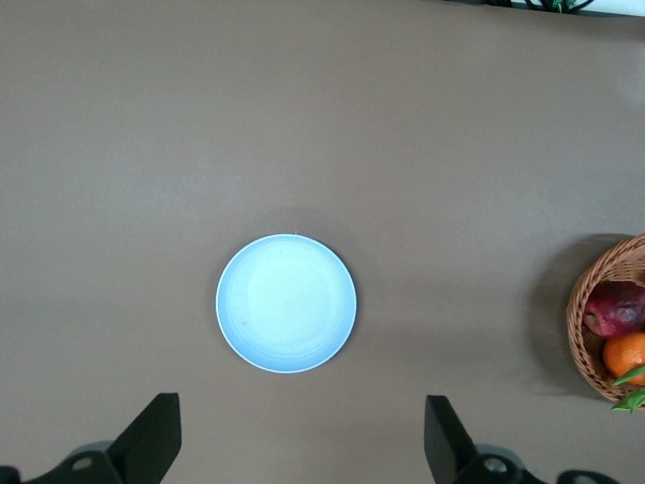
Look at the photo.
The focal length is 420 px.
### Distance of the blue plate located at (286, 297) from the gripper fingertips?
44.5 cm

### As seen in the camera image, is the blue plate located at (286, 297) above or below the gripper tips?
above

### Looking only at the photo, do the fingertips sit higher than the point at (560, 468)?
yes

